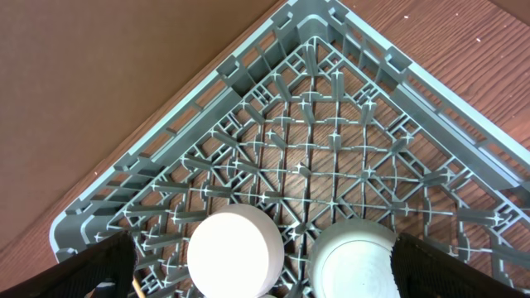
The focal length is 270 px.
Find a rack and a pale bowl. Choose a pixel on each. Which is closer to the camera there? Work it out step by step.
Rack: at (166, 149), depth: about 39.6 cm
Pale bowl: at (237, 253), depth: about 30.1 cm
Compare the depths: 30.1 < 39.6
Closer: pale bowl
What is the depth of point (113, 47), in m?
0.348
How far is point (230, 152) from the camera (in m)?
0.419
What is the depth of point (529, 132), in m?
0.325
